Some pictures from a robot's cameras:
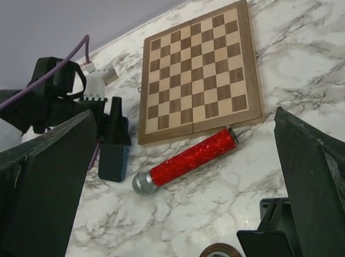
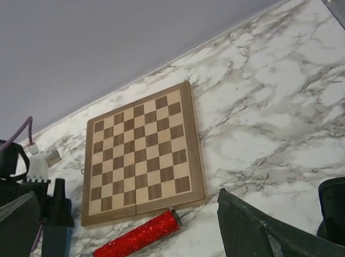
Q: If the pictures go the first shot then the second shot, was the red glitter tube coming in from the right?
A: yes
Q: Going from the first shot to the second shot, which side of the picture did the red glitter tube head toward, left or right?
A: left
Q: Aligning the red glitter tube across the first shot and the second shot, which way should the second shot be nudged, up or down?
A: up
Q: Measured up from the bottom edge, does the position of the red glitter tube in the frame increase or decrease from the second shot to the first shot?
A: increase
